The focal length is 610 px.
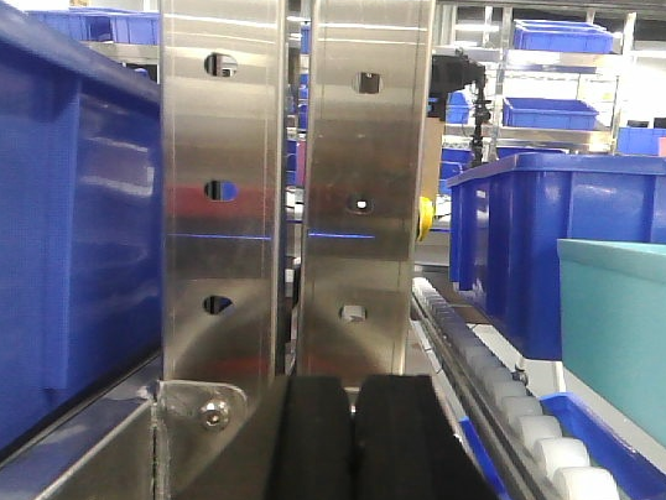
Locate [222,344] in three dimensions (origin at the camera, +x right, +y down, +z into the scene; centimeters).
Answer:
(-4.9, 4.2, 27.0)

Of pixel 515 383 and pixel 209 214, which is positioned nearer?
pixel 209 214

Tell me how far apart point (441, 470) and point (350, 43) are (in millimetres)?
195

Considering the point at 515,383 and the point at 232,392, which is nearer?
the point at 232,392

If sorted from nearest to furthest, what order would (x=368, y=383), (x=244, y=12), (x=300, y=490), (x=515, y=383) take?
(x=300, y=490)
(x=368, y=383)
(x=244, y=12)
(x=515, y=383)

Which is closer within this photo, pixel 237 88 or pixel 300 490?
pixel 300 490

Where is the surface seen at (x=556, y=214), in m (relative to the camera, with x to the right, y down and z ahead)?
(0.186, -0.030, 0.509)

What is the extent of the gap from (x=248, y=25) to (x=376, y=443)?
0.621 ft

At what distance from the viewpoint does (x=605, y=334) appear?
0.411 metres

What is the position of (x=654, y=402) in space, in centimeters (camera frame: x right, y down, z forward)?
(18.4, 8.7, 35.2)

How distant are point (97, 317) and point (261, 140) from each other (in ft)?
0.389

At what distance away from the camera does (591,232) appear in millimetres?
501

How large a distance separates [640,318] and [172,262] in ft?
0.876

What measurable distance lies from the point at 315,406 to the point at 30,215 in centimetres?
19.8

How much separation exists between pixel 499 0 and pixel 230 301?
28.88 inches

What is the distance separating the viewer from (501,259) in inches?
23.28

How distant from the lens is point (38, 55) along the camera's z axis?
232 millimetres

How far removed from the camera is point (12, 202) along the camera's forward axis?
0.246m

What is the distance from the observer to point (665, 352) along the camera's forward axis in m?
0.332

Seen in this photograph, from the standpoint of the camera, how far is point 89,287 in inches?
11.18

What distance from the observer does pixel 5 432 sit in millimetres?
254

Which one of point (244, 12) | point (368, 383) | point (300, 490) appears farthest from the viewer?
point (244, 12)

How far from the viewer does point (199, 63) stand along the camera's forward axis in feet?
0.798
